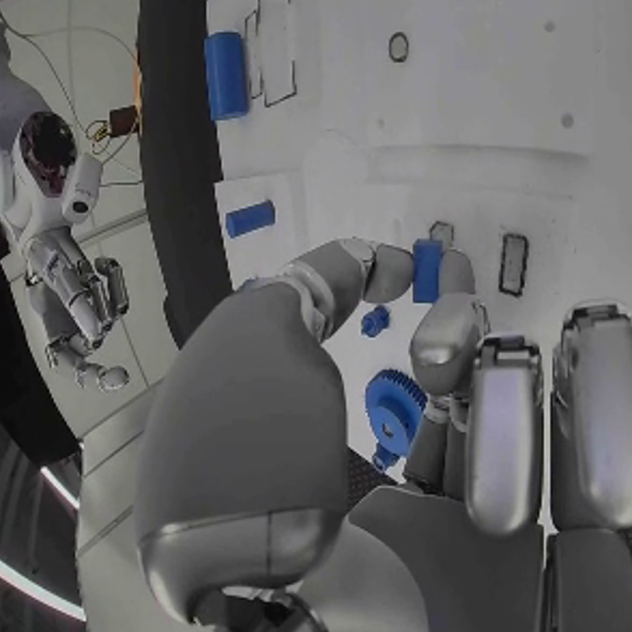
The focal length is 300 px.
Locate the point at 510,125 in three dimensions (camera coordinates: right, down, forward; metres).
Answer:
(0.071, -0.061, 0.085)

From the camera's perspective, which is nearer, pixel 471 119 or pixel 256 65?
pixel 471 119

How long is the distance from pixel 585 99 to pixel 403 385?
143mm

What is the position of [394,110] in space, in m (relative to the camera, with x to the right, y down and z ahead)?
(0.034, -0.080, 0.124)

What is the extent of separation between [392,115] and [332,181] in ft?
0.198

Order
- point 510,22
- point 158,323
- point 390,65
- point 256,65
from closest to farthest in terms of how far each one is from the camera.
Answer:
point 510,22 → point 390,65 → point 256,65 → point 158,323

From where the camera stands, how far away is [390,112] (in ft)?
0.414

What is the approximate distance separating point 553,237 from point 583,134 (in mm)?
35

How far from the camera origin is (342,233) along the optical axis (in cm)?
18.3

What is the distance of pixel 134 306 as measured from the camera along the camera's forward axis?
148.3cm

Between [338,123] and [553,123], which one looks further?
[338,123]

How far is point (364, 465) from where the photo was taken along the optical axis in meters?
0.250

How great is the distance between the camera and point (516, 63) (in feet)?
0.245

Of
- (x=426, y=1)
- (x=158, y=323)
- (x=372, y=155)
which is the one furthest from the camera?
(x=158, y=323)

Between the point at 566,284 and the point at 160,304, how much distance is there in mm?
1749

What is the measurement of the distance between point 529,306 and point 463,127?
0.225ft

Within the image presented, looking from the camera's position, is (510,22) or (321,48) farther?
(321,48)

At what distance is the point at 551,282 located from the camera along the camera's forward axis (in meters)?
0.091

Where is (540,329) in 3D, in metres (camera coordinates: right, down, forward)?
(0.096, 0.004, 0.099)

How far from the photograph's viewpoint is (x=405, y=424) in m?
0.157

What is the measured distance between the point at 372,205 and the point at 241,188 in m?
0.148

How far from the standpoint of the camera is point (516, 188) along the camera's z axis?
9.5 cm

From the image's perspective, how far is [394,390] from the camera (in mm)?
163
